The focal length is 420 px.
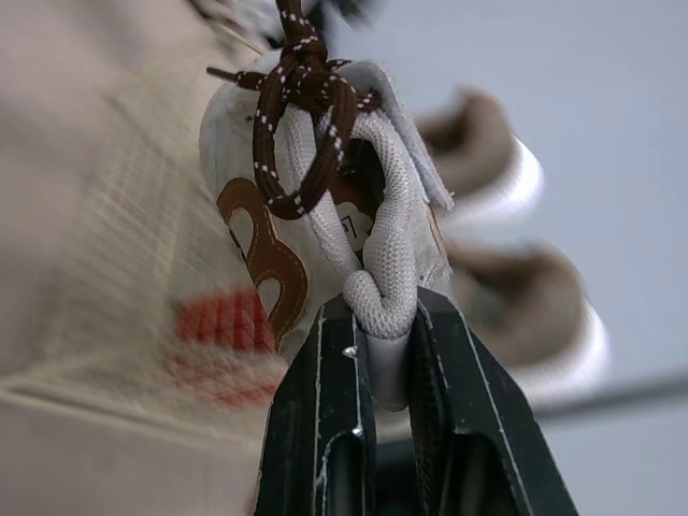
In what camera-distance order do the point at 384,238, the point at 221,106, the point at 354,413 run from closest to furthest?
the point at 354,413, the point at 384,238, the point at 221,106

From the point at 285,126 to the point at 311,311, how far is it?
0.044 meters

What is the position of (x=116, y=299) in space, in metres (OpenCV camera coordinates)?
(-0.144, 0.024, 0.266)

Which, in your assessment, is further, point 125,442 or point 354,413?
point 125,442

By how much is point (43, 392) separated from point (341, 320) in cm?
21.4

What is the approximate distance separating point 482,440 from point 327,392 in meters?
0.023

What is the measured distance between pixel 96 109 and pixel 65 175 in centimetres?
7.2

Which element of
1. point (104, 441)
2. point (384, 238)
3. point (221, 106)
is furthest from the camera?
point (104, 441)

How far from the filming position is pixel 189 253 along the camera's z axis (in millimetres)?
345

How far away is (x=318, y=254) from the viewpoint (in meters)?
0.095

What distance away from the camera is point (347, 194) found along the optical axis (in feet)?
0.335

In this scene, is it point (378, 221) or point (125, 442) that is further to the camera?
point (125, 442)

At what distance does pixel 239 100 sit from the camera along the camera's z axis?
0.403ft

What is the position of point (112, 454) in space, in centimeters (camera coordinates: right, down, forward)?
(-12.8, 10.7, 23.3)

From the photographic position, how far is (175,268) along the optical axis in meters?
0.326

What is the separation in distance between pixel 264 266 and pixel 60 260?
0.198 meters

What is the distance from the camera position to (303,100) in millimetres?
91

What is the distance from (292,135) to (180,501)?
0.260m

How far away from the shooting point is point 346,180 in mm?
103

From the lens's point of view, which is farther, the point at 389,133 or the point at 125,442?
the point at 125,442

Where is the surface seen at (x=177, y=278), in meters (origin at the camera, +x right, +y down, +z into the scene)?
(-0.127, 0.013, 0.323)

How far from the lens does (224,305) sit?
25.4 cm

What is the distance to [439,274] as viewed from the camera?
0.104 m
